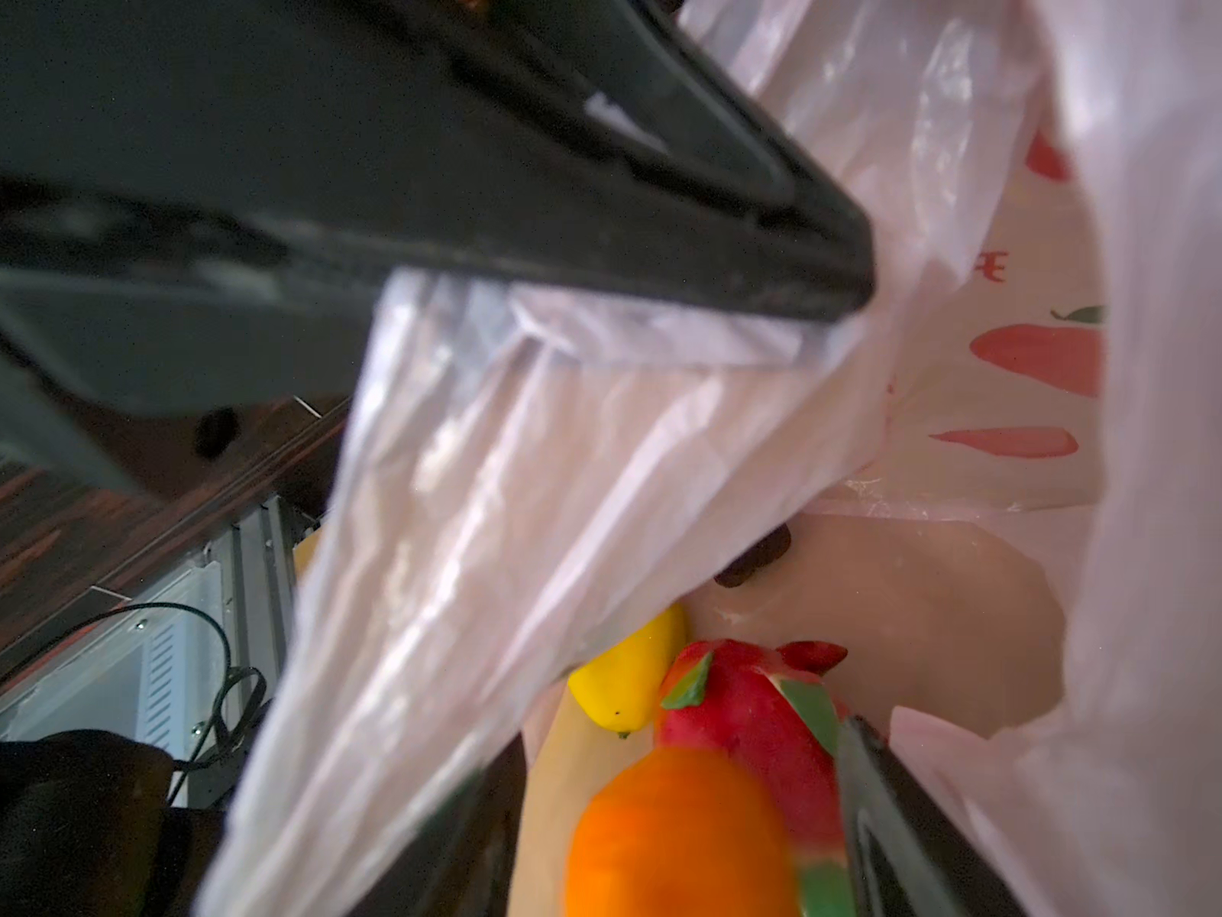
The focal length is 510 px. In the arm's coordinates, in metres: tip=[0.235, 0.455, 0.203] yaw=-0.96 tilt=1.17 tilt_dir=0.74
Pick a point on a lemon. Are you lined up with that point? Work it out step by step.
Lemon: pixel (616, 685)
Where the gripper would land if it went straight down: (793, 835)
Offset right in the image ≈ -0.072 m
Offset up in the image ≈ 0.056 m
Image right, in the arm's axes = (cos(yaw), sin(yaw)) = (cos(-0.96), sin(-0.96)) = (0.574, -0.819)
Image up, in the arm's axes = (-sin(yaw), cos(yaw)) = (0.819, 0.574)
Move = offset right × image right + offset up × image up = -0.072 × (0.574, -0.819) + 0.056 × (0.819, 0.574) = (0.005, 0.091) m
Goal = tip + move = (0.235, 0.455) + (0.005, 0.091) = (0.240, 0.546) m
Length of the move = √(0.005² + 0.091²) = 0.091 m
Lined up (within 0.02 m)? 0.091 ≥ 0.02, so no
